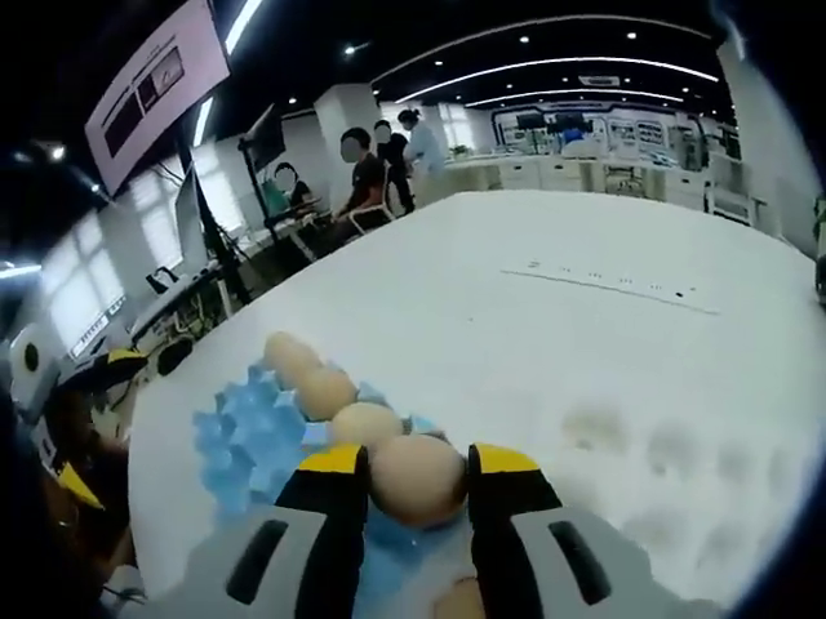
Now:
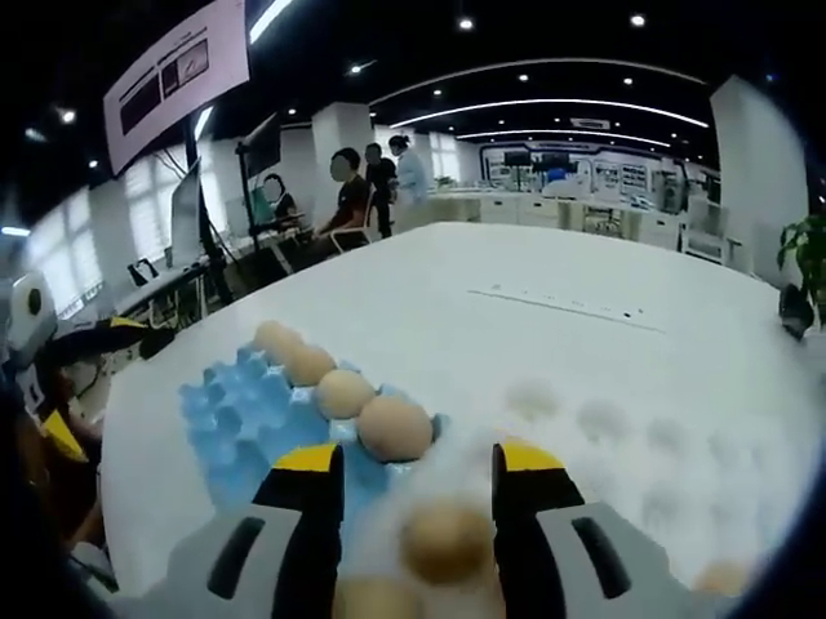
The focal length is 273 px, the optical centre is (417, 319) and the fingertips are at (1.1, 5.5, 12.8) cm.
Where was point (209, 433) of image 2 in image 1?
[224, 473]
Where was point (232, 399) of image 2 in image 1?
[243, 435]
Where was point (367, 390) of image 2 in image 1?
[392, 422]
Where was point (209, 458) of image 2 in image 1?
[224, 504]
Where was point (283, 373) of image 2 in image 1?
[295, 400]
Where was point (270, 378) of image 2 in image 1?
[282, 407]
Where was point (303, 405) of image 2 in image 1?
[318, 444]
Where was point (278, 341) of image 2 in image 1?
[288, 358]
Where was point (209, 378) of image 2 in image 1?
[221, 404]
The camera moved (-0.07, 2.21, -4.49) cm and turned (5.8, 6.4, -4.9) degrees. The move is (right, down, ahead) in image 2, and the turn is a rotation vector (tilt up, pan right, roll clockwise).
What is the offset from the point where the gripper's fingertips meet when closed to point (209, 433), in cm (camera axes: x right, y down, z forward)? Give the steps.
In image 1: (224, 473)
Lens distortion: too large to triangulate
Depth ≈ 15.9 cm
Right of the camera ≈ -16.9 cm
Down from the camera ≈ 9.3 cm
From the fingertips = (right, down, depth) − fingertips = (-16.9, 9.3, 15.9) − (1.1, 5.5, 12.8) = (-18.0, 3.8, 3.1) cm
Would closing now pinch that exact spot? no
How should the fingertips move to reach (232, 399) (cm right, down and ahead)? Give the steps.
In image 1: (243, 435)
Lens distortion: too large to triangulate
Depth ≈ 17.8 cm
Right of the camera ≈ -15.0 cm
Down from the camera ≈ 6.5 cm
From the fingertips = (right, down, depth) − fingertips = (-15.0, 6.5, 17.8) − (1.1, 5.5, 12.8) = (-16.1, 1.0, 5.0) cm
Would closing now pinch that exact spot? no
